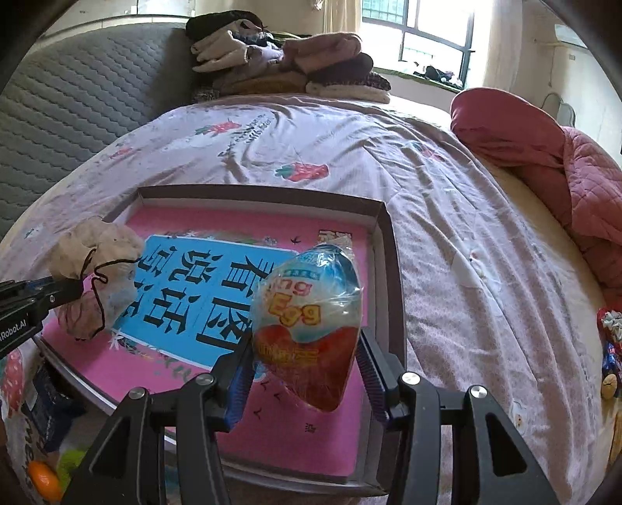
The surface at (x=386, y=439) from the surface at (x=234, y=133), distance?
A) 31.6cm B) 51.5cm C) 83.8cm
B)
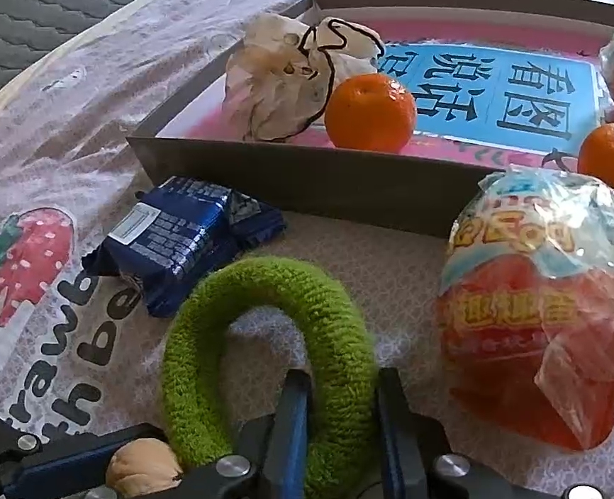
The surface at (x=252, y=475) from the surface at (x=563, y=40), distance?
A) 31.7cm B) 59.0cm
A)
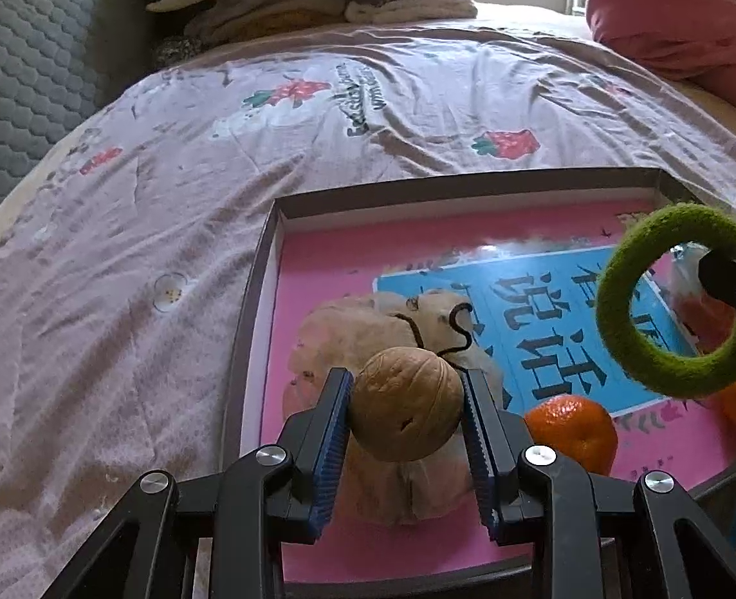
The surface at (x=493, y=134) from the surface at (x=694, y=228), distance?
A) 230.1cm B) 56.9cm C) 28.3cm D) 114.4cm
C)
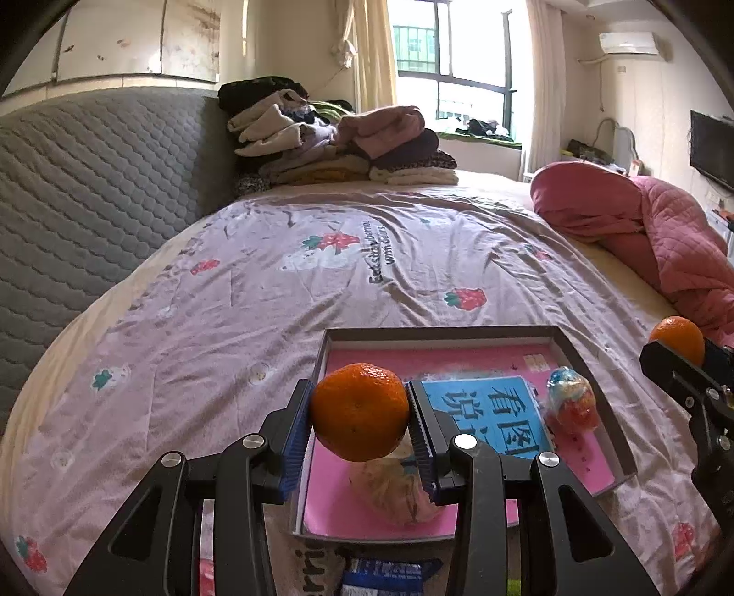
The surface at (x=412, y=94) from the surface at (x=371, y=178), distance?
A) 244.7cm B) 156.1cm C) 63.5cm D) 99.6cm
A)
